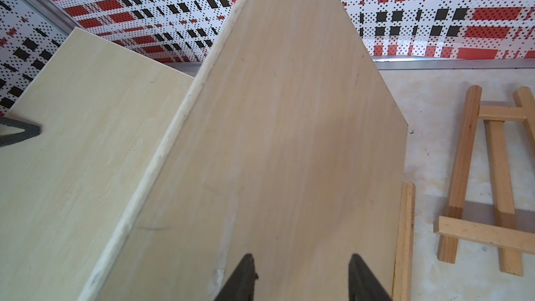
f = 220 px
> Does the end effector have to travel left to line up with the plywood board at pixel (103, 98)?
Yes
> I need the approach-axis distance from the fingertips to the plywood board at pixel (103, 98). (in centimetres)
About 17.2 centimetres
